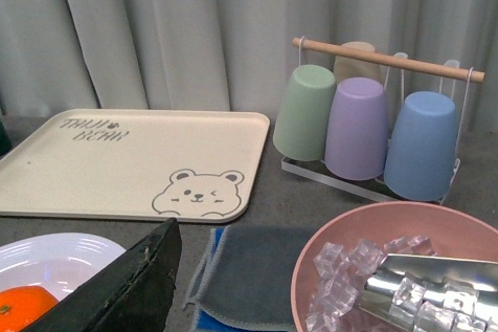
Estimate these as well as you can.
[INFO] Up/down (gripper camera) from the tool axis to the orange near (10,315): down
[INFO] side shift to align with the cup rack near (392,61) (m): right by 0.093
[INFO] fingertip-to-orange near (10,315) lateral offset (m): left by 0.252
